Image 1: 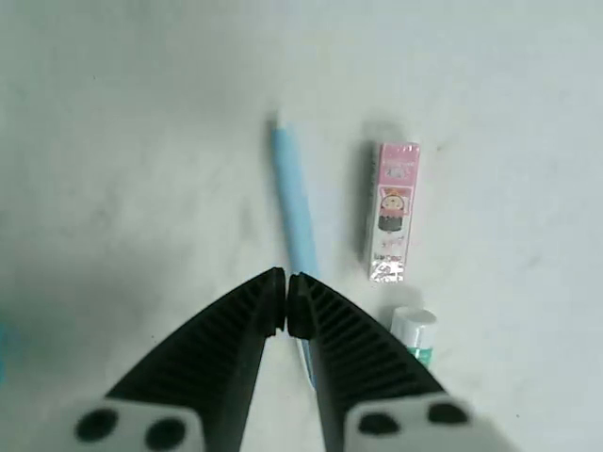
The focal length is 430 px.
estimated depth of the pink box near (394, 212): 8.4 inches.
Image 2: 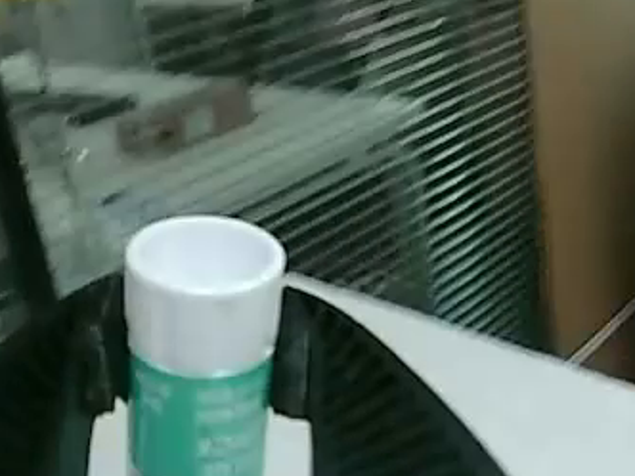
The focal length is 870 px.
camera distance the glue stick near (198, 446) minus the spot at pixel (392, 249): -37.5 inches.
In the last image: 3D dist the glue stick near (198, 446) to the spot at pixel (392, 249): 37.7 inches.
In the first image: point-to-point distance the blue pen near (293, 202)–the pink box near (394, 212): 2.0 inches.
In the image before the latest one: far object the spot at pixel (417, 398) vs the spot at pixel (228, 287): The spot at pixel (228, 287).
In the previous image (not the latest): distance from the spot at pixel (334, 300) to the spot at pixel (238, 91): 4.9 inches.
